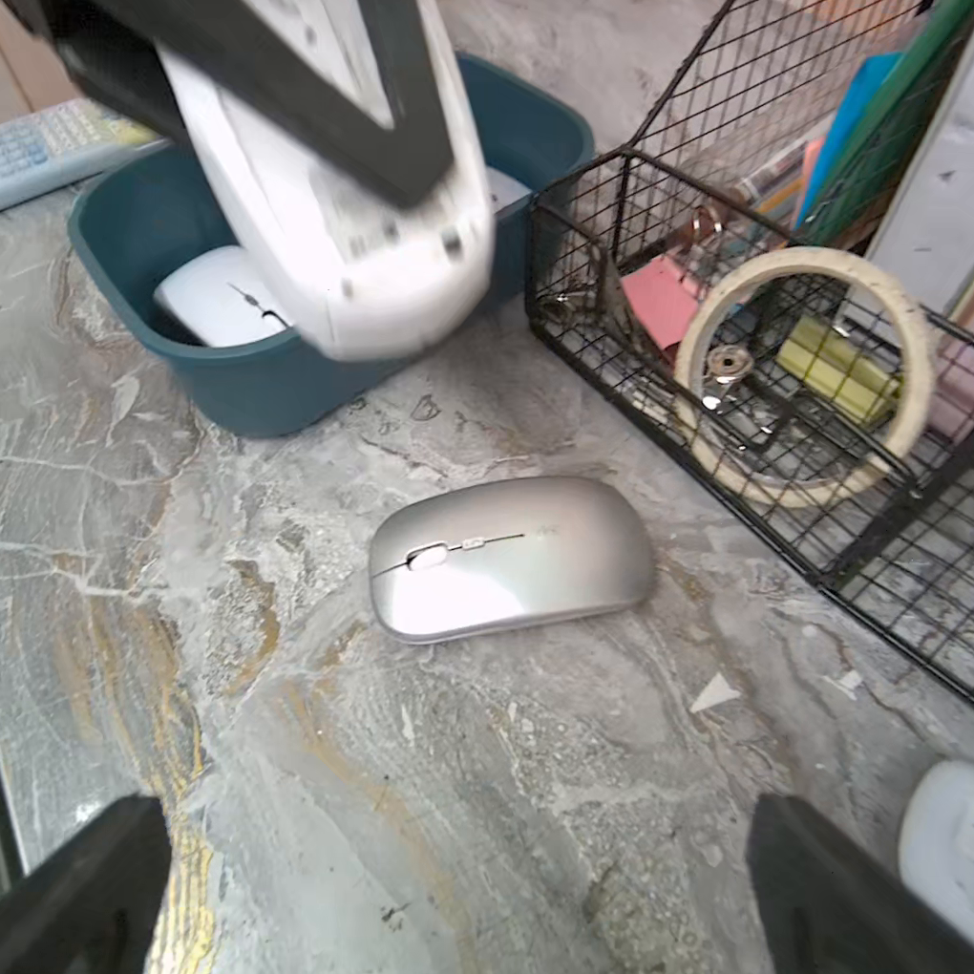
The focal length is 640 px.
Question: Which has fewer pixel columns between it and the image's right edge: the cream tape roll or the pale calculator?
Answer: The cream tape roll.

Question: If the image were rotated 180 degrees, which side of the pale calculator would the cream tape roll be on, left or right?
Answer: Left.

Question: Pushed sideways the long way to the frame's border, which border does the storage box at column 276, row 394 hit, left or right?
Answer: Right.

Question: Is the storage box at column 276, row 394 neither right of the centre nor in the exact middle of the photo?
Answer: Yes.

